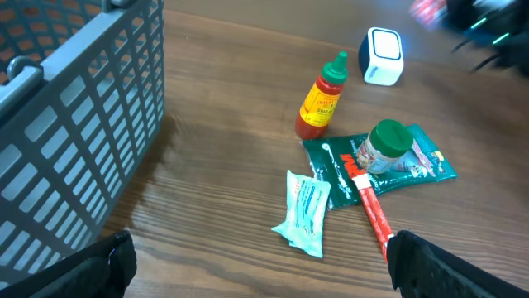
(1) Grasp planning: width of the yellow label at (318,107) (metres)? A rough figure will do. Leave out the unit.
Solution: 0.05
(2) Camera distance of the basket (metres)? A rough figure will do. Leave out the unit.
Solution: 0.19
